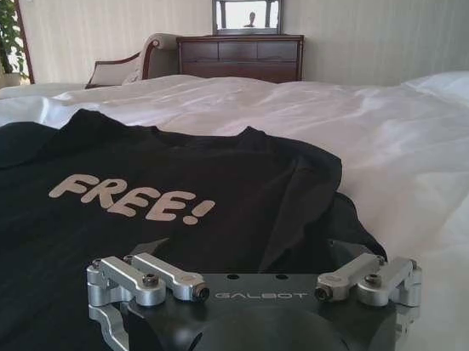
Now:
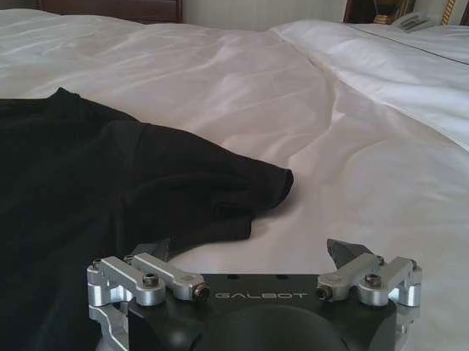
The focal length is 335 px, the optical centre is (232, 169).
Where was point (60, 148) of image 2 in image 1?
[263, 174]
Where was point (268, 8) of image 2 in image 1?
[388, 67]
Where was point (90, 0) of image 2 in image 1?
[221, 67]
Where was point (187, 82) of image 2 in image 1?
[348, 127]
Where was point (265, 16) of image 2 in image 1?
[385, 75]
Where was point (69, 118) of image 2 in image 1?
[260, 151]
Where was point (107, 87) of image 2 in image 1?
[278, 130]
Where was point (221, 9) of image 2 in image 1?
[339, 70]
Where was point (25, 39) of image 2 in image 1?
[192, 95]
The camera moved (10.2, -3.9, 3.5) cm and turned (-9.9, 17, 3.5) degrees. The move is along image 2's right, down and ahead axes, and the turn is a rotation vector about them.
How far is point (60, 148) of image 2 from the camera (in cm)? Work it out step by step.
Match in image 1: (263, 174)
Lens distortion: small
Without the rotation = (263, 174) rotated by (9.9, -17, -3.5) degrees = (161, 116)
Parallax in x = 161 - 60 = 101 px
Pixels from centre = 161 - 232 = -71 px
Depth = (focal length * move right - pixels from centre * move ahead) / parallax = (335 * 10.2 - (-71) * 3.5) / 101 = (3417 - (-248.5)) / 101 = 3665.5 / 101 = 36.3 cm
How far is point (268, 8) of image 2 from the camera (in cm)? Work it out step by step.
Match in image 1: (388, 67)
Lens distortion: small
Without the rotation = (388, 67) rotated by (9.9, -17, -3.5) degrees = (277, 5)
Parallax in x = 277 - 268 = 9 px, too small to triangulate
Depth by eye ~ 313.6 cm
